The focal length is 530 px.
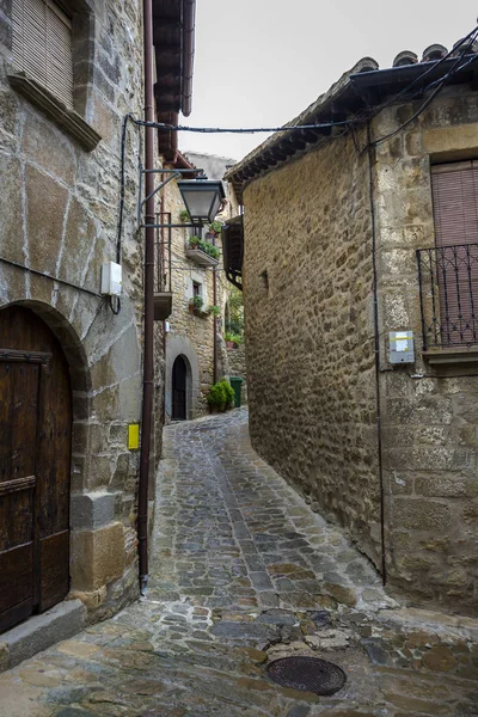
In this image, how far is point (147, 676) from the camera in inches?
124

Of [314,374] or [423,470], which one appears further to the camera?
[314,374]

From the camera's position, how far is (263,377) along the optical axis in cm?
944

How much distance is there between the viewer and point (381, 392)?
4.89m

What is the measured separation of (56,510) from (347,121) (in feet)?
14.4

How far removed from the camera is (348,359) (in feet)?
18.7

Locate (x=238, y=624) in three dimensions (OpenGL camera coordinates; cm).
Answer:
(0, -203, -408)

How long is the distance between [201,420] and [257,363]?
18.7 ft

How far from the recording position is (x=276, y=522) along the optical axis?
637 cm

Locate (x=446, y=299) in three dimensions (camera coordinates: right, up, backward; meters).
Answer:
(1.84, 0.52, -4.74)

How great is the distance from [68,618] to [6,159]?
2.94 metres

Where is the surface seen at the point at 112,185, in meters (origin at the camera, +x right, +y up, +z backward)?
(-1.00, 1.37, -4.25)

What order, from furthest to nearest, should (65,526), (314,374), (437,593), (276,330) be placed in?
(276,330)
(314,374)
(437,593)
(65,526)

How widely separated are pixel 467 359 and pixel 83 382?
3113 mm

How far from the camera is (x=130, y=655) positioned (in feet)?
11.2

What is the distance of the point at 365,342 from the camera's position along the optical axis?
5.25 metres

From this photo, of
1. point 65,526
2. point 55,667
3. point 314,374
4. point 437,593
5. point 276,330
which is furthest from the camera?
point 276,330

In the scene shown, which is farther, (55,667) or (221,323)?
(221,323)

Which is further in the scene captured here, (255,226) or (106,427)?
(255,226)

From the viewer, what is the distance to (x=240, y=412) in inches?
646

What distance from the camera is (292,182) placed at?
7516mm

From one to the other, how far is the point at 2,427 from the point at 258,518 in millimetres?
3997

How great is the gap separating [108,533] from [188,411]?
38.2 ft
